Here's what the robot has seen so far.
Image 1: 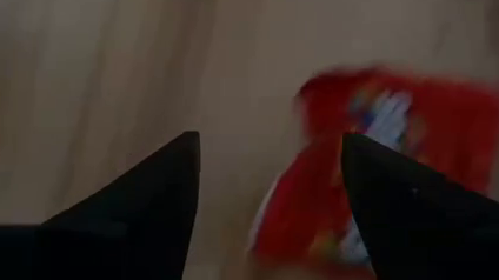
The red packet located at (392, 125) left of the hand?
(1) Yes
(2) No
(2)
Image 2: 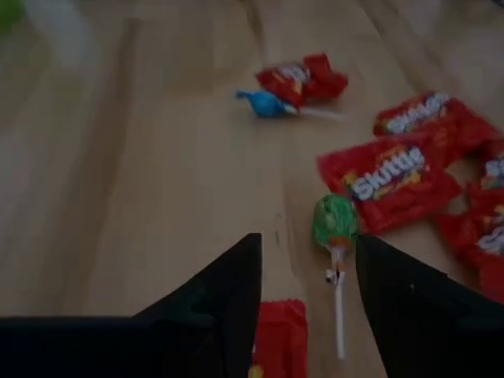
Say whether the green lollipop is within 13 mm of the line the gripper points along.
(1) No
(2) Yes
(1)
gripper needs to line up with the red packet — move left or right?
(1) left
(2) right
(2)
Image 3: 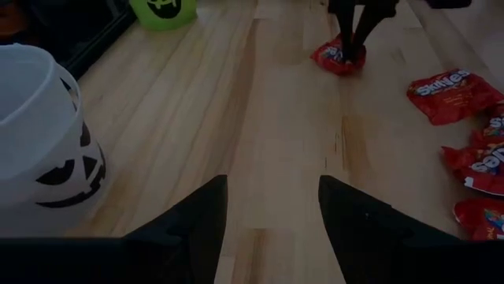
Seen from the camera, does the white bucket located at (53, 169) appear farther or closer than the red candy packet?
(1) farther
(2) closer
(2)
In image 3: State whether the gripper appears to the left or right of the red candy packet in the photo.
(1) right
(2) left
(2)
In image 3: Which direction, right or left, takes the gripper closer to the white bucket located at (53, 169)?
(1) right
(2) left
(2)
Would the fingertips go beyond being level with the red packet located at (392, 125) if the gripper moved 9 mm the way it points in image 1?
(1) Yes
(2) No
(2)
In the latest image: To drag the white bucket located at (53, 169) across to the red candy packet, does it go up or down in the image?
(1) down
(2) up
(2)
